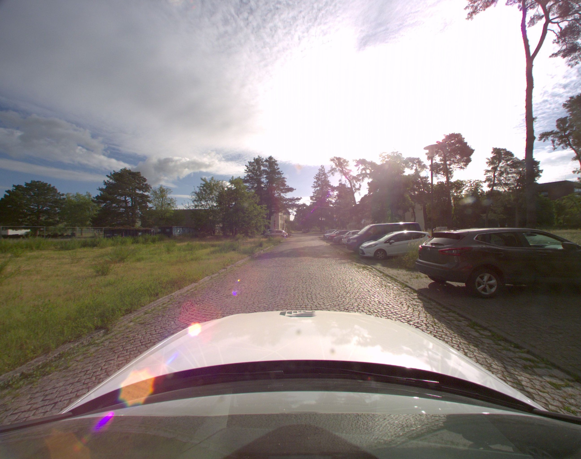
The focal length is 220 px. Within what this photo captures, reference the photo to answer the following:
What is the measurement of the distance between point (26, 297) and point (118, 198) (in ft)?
217

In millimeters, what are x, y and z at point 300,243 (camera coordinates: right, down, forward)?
(595, 1638, 23306)

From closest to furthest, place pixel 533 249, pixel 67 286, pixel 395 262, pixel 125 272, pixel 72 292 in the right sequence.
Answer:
pixel 533 249
pixel 72 292
pixel 67 286
pixel 125 272
pixel 395 262

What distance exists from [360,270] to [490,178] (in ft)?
227

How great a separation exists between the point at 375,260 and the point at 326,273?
16.8 feet

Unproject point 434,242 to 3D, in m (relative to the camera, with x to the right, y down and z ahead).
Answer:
(3.65, 0.37, 5.68)

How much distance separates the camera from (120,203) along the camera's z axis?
2209 inches

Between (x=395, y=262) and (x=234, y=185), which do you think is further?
(x=234, y=185)

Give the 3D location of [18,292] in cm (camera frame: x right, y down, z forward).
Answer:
(-695, 160, 548)

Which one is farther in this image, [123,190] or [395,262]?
[123,190]

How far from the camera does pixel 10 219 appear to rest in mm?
59802

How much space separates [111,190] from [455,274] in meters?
73.6

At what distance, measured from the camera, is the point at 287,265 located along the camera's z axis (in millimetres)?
9381

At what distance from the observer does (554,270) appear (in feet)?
16.2

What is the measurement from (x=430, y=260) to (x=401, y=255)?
4468 mm

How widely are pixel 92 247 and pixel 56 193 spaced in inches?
3112

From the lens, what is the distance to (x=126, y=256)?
1057 centimetres

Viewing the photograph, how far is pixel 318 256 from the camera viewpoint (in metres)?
12.3

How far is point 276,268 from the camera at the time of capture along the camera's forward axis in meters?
8.64

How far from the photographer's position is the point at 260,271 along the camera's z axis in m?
8.12

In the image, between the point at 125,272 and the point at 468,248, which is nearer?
the point at 468,248

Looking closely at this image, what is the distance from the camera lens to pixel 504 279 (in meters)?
4.92

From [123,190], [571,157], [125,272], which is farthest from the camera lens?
[123,190]
